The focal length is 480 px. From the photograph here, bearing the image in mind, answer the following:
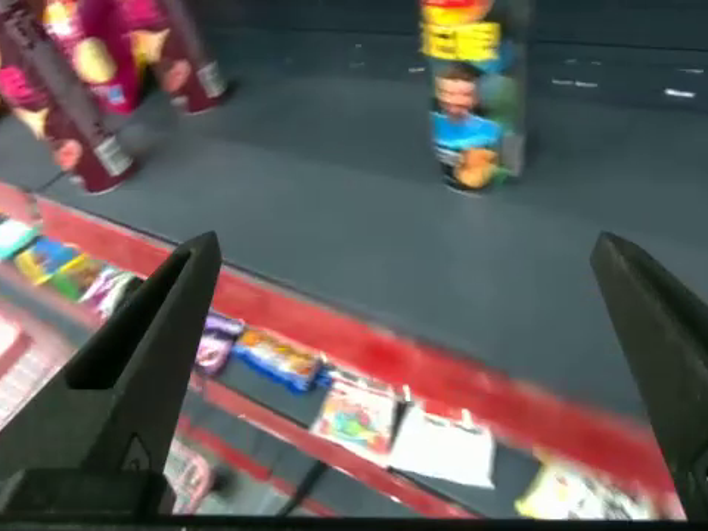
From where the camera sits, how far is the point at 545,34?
432 mm

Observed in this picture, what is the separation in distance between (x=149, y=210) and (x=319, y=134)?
181 millimetres

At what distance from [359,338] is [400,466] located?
1.352 ft

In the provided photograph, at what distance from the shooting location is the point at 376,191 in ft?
1.378

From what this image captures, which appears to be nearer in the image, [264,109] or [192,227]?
[192,227]

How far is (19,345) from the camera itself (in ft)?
2.335

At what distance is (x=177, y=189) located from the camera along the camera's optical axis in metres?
0.485

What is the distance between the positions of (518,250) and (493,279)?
0.033 m

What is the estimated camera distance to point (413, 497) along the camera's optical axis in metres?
0.666

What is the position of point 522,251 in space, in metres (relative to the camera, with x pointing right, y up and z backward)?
(0.120, 0.010, -0.342)

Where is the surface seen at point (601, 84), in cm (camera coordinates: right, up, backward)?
(22.3, 16.2, -43.1)

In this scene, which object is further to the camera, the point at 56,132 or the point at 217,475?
the point at 217,475

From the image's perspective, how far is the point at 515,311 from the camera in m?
0.309

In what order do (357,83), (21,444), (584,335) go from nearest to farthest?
(21,444)
(584,335)
(357,83)

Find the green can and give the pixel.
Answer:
(474, 105)

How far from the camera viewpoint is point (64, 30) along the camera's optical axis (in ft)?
2.042

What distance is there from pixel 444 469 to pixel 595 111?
47.7 centimetres

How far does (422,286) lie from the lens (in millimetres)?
338
